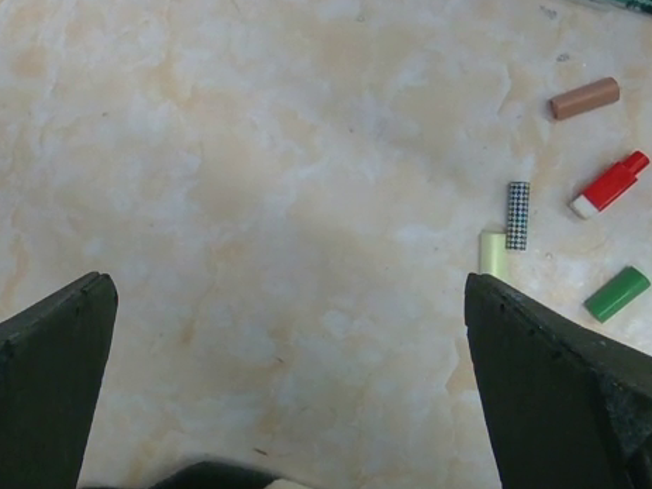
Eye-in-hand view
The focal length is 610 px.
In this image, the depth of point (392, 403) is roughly 34.2 centimetres.
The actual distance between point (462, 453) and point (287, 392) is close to 10.0 centimetres.
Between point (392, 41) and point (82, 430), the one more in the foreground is point (82, 430).
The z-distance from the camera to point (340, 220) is 34.5 centimetres.
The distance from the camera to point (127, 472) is 38.1 centimetres.
